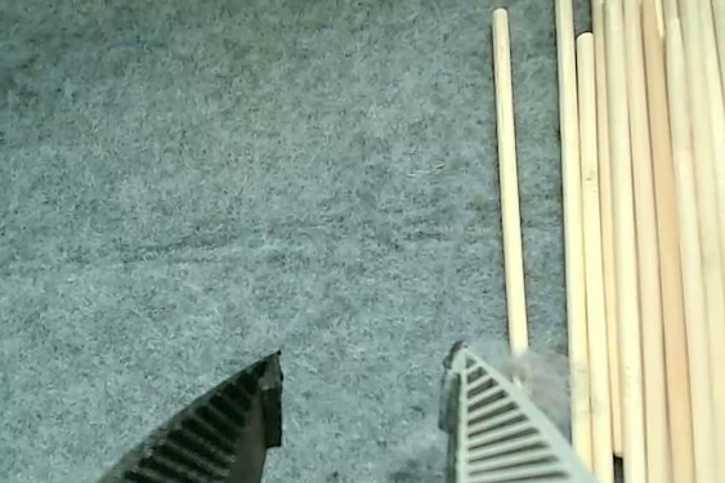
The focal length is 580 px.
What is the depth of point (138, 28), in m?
0.255
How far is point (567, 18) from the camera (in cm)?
20.4
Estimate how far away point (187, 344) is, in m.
0.221
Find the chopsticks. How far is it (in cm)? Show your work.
Position in the image: (508, 179)
Opposite edges: (497, 9), (519, 350)
Size in pixels = sqrt((519 - 497)**2 + (350 - 9)**2) = 342 px
Actual size ~ 12.3 cm
Distance = focal length * actual size / size in pixels = 580 * 12.3 / 342 = 20.9 cm
